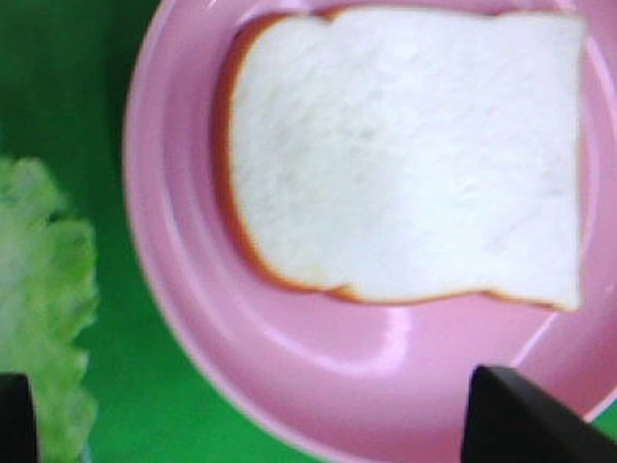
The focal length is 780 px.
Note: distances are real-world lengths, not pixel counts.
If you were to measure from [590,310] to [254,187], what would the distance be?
0.143 meters

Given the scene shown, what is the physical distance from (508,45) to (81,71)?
14.2 centimetres

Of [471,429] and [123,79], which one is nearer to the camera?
[471,429]

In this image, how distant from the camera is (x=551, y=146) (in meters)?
0.272

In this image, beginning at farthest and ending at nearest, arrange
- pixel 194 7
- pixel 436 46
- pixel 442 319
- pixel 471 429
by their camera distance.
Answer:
1. pixel 442 319
2. pixel 436 46
3. pixel 194 7
4. pixel 471 429

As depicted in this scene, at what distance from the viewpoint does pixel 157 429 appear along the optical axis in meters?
0.259

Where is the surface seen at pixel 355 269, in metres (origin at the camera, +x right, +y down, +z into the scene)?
(0.015, 0.012, 0.256)

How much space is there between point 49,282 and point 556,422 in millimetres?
122

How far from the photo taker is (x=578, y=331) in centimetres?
30.3

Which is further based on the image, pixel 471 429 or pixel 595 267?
pixel 595 267

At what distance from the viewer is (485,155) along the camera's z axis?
0.866ft

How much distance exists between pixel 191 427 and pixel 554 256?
0.139 metres

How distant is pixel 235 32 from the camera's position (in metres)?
0.255

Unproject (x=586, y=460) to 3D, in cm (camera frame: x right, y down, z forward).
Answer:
(3.1, 2.6, 9.2)

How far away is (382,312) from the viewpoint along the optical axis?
11.08 inches

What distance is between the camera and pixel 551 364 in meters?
0.299

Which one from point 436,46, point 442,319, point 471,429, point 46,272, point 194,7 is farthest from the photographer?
point 442,319

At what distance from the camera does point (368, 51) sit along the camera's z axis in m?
0.251

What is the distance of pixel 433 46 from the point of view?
0.258 meters

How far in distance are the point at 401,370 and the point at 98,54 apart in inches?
5.97

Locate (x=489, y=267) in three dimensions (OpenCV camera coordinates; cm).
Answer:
(6.1, 1.2, 27.1)

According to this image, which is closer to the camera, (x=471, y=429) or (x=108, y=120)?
(x=471, y=429)
